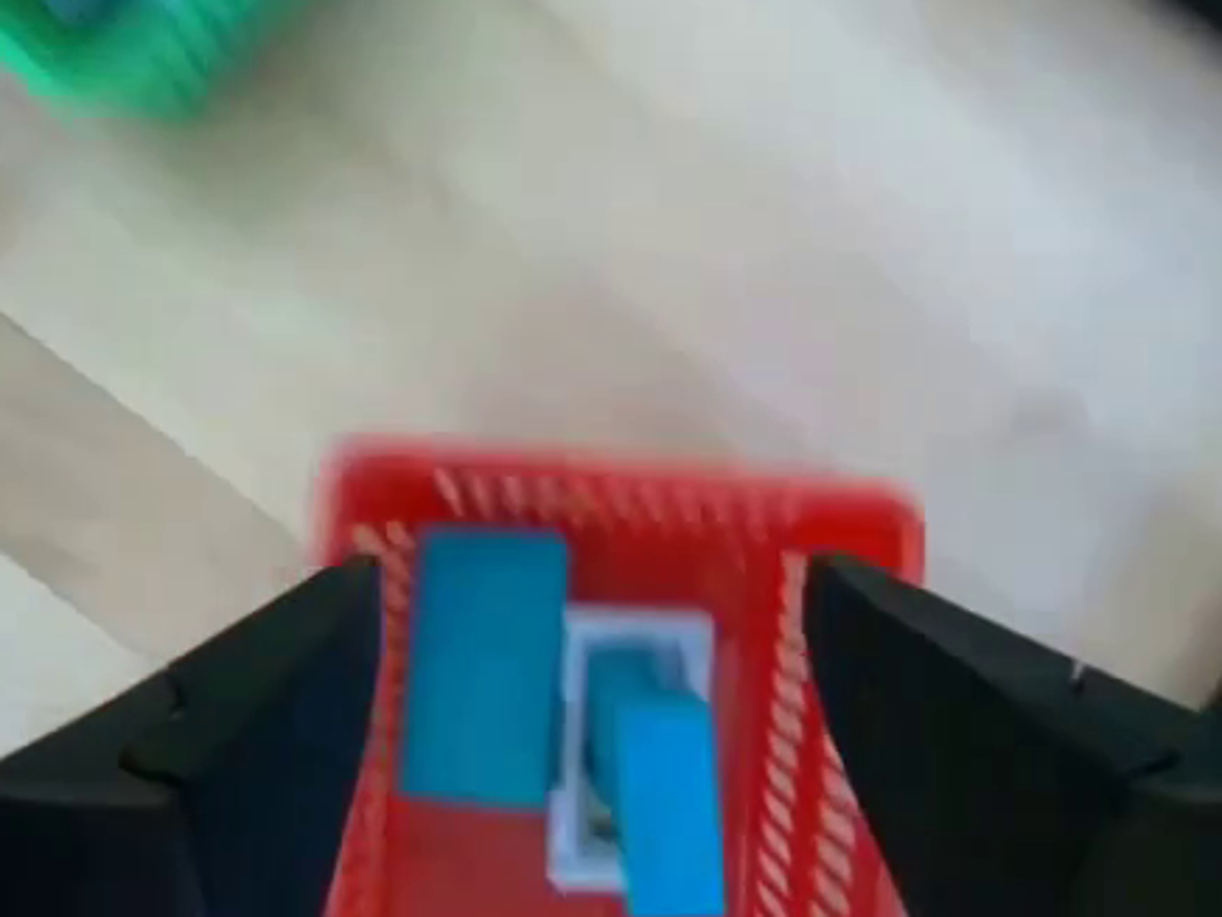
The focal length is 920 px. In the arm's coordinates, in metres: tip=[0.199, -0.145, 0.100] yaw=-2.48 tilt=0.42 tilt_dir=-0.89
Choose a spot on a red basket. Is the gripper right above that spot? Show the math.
Red basket: at (685, 537)
Spot straight below the gripper: (570, 546)
Gap right in the picture ~ 0.028 m
Gap up in the picture ~ 0.001 m
Picture right, in the arm's axes = (cos(yaw), sin(yaw)) = (cos(-2.48), sin(-2.48)) = (-0.789, -0.614)
Picture up, in the arm's axes = (-sin(yaw), cos(yaw)) = (0.614, -0.789)
Move = gap right * picture right + gap up * picture up = 0.028 * (-0.789, -0.614) + 0.001 * (0.614, -0.789) = (-0.021, -0.018) m
Target = tip + move = (0.199, -0.145) + (-0.021, -0.018) = (0.178, -0.163) m
Distance to move = sqrt((-0.021)**2 + (-0.018)**2) = 0.028 m
Lined up (within 0.02 m)? 0.028 >= 0.02, so no
